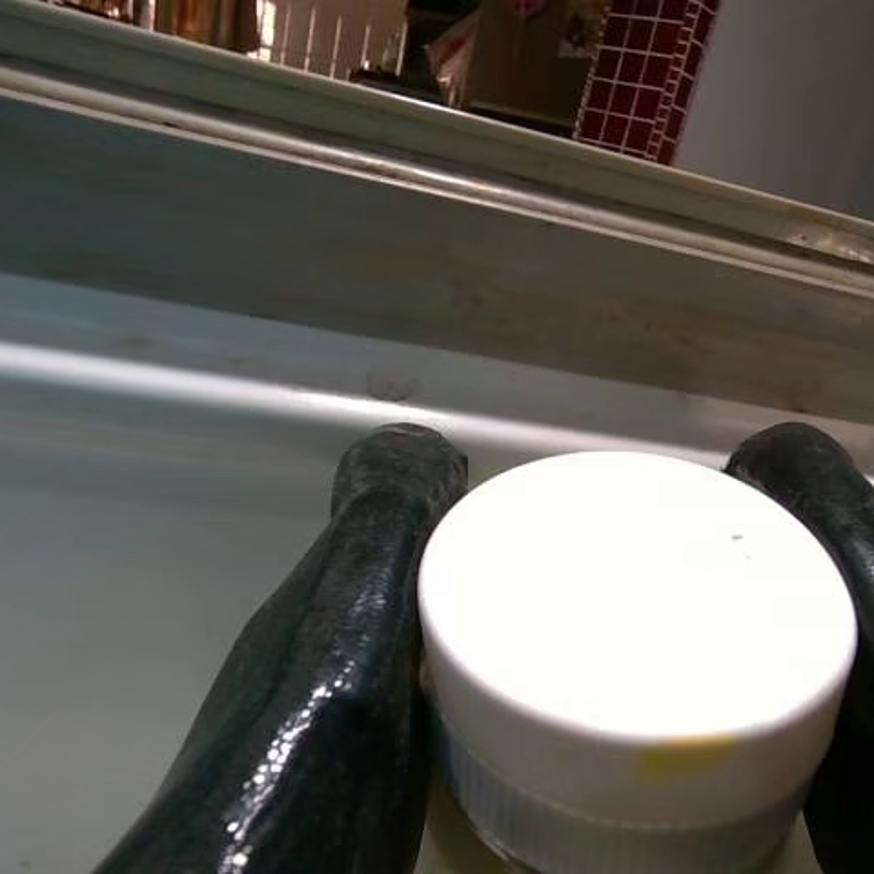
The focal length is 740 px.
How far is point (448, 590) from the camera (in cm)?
6.4
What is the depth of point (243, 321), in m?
0.112
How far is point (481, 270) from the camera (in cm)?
11.6
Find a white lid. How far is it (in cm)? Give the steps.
Position in the image: (634, 630)
Edges: (424, 623), (852, 653)
Span in pixels = sqrt((852 - 424)^2 + (653 - 623)^2) = 429 px
True span: about 3.5 cm
Distance = focal length * true span / span in pixels = 740 * 3.5 / 429 = 6.0 cm
